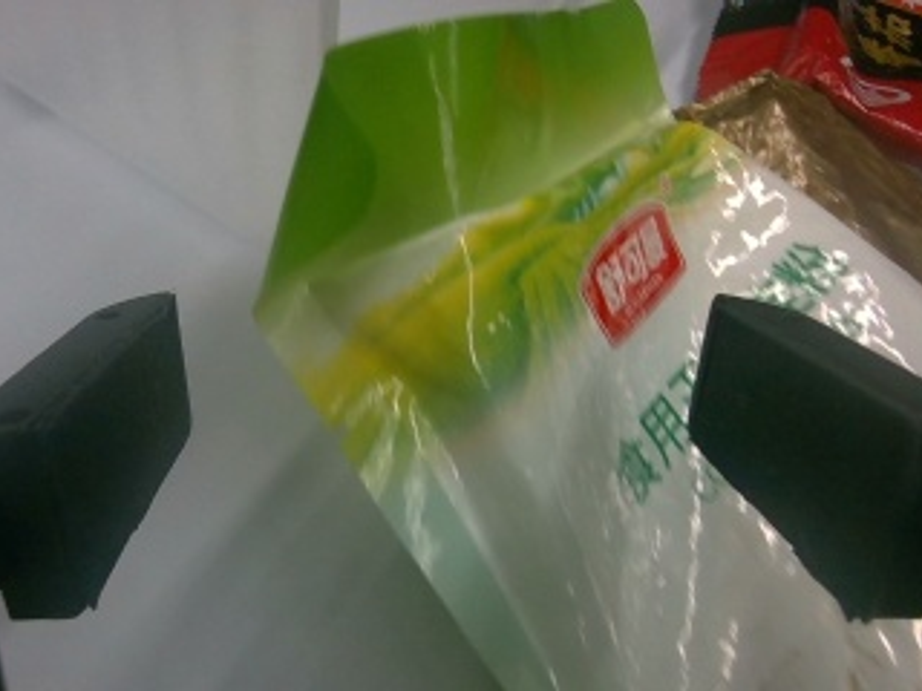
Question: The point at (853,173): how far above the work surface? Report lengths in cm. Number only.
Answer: 3.1

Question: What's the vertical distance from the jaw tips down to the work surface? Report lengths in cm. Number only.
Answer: 4.1

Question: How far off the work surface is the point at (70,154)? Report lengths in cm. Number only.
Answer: 0.0

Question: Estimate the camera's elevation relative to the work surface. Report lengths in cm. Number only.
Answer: 12.8

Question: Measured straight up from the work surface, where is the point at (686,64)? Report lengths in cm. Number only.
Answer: 0.0

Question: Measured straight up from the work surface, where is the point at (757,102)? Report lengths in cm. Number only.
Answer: 3.2

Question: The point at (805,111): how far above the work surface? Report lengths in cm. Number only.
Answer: 3.2

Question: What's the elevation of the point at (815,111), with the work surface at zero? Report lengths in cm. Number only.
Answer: 3.2

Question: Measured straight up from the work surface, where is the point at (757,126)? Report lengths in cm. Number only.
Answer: 3.0

